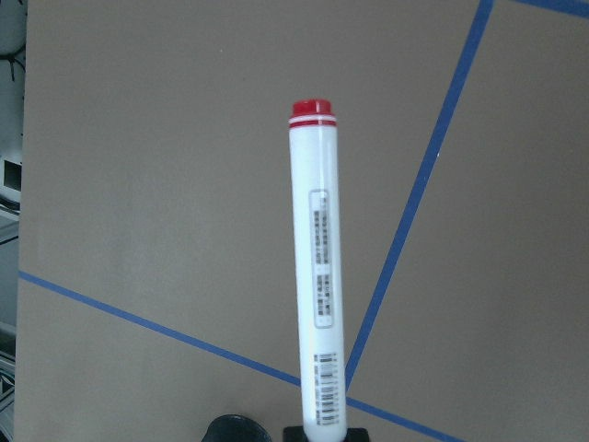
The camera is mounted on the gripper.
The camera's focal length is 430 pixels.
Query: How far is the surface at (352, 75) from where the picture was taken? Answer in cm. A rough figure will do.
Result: 35 cm
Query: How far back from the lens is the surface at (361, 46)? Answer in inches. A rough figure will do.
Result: 13 in
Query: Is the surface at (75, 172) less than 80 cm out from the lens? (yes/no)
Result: Yes
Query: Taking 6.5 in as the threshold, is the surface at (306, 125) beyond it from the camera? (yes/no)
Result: No
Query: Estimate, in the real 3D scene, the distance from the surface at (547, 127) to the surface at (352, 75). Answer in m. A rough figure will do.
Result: 0.16 m
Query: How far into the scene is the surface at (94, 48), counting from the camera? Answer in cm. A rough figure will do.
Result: 39 cm
